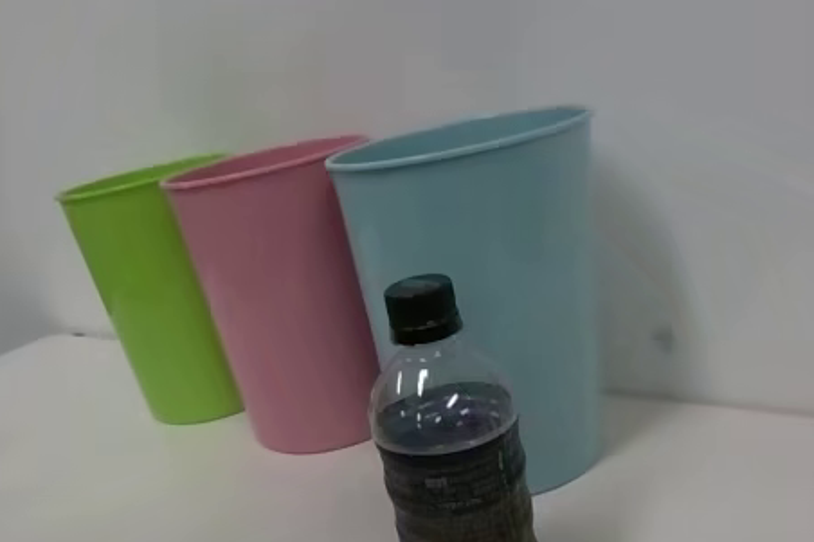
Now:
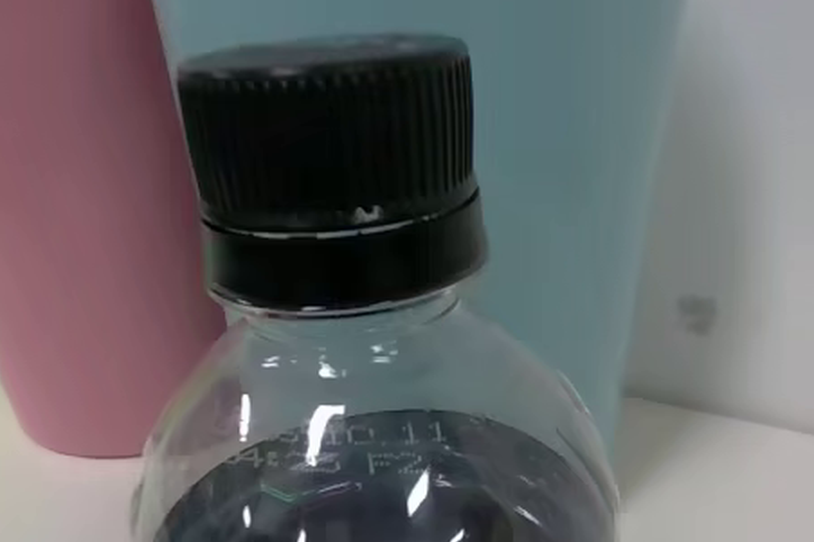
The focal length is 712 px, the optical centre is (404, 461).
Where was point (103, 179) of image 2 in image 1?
[312, 296]
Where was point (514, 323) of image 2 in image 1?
[519, 351]
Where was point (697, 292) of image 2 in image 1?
[660, 326]
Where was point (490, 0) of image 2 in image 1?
[487, 220]
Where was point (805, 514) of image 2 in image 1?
[723, 452]
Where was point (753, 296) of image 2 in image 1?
[692, 326]
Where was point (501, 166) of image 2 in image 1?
[502, 282]
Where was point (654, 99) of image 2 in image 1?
[577, 241]
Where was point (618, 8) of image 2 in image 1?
[545, 212]
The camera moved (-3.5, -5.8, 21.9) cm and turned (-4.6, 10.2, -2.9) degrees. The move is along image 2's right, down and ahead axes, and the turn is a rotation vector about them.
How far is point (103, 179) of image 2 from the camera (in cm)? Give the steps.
Same point in image 1: (312, 296)
Lens distortion: small
Without the rotation = (312, 296) rotated by (4.6, -10.2, 2.9) degrees = (186, 218)
Parallax in x = 186 - 103 = 83 px
Pixels from centre = 186 - 404 = -218 px
Depth = (focal length × move right - pixels from centre × move ahead) / parallax = (712 × (-3.5) - (-218) × 21.9) / 83 = (-2492 - (-4774.2)) / 83 = 2282.2 / 83 = 27.5 cm
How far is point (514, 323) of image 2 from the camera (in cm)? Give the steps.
Same point in image 1: (519, 351)
Lens distortion: small
Without the rotation = (519, 351) rotated by (4.6, -10.2, 2.9) degrees = (399, 296)
Parallax in x = 399 - 514 = -115 px
Pixels from centre = 399 - 404 = -5 px
Depth = (focal length × move right - pixels from centre × move ahead) / parallax = (712 × (-3.5) - (-5) × 21.9) / (-115) = (-2492 - (-109.5)) / (-115) = -2382.5 / (-115) = 20.7 cm
